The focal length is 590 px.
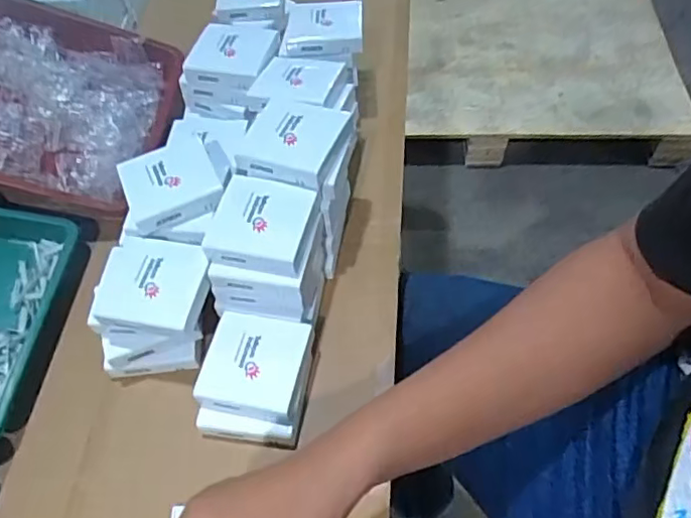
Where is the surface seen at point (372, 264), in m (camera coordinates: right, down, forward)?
(0.028, 0.006, 0.615)

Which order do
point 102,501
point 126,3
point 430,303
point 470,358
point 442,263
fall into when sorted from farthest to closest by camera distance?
1. point 442,263
2. point 126,3
3. point 430,303
4. point 102,501
5. point 470,358

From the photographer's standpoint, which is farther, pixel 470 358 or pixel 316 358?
pixel 316 358

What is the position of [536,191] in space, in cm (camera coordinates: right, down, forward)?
(50.5, -17.7, 156.4)

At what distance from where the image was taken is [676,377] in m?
0.421

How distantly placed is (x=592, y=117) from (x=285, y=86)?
1.237m

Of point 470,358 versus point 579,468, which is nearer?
point 470,358

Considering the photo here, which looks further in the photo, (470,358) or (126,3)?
(126,3)

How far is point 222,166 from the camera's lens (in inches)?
23.22

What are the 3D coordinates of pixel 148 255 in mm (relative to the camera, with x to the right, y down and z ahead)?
(-175, -3, 527)

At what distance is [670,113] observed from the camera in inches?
64.78

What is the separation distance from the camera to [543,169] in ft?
5.181

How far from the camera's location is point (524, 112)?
5.304 ft

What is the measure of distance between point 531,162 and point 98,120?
47.68 inches

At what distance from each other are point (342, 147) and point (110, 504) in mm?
380

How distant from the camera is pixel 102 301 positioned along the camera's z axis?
1.663ft

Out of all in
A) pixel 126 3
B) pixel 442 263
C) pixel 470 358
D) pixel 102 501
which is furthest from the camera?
pixel 442 263

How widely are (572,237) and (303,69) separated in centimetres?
116.1

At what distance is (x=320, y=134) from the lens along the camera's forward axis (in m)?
0.537

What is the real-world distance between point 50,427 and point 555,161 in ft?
4.579

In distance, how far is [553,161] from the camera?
1.579 metres

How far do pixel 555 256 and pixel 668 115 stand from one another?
537 mm

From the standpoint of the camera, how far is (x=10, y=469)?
1.706 feet
